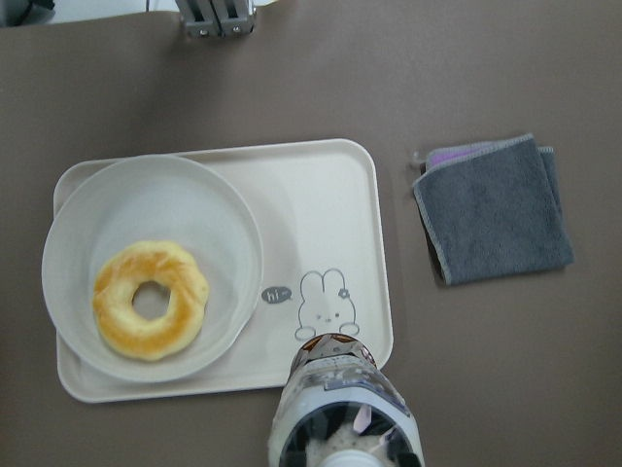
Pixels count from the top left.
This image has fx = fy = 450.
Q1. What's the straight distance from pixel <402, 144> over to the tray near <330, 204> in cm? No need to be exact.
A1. 9

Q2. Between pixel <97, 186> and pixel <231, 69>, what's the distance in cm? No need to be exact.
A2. 17

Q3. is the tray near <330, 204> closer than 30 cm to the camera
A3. no

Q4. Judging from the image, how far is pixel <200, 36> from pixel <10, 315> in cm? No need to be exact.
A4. 33

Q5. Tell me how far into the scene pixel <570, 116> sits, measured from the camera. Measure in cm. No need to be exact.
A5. 44

